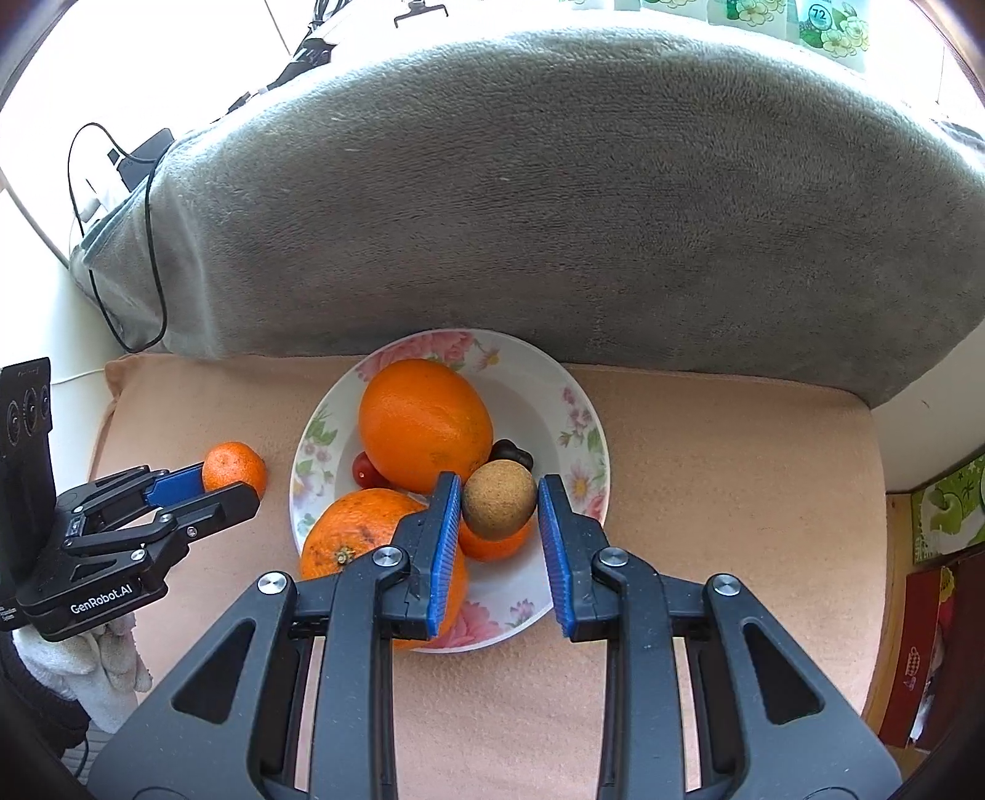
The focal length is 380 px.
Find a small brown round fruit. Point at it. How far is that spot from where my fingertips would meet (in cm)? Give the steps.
Where the fingertips would meet: pixel (497, 492), depth ≈ 12.9 cm
Small brown round fruit: pixel (500, 490), depth ≈ 11.0 cm
Ahead = object depth - fingertip depth = 11.0 - 12.9 = -1.9 cm
Right of the fingertips ≈ 0.1 cm
Down from the fingertips ≈ -0.6 cm
Total distance = sqrt(ahead^2 + right^2 + down^2) = sqrt((-1.9)^2 + 0.1^2 + (-0.6)^2) = 2.0 cm
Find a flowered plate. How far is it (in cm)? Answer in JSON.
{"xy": [538, 407], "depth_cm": 20.1}
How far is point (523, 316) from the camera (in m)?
0.188
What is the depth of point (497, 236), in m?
0.139
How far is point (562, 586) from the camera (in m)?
0.073
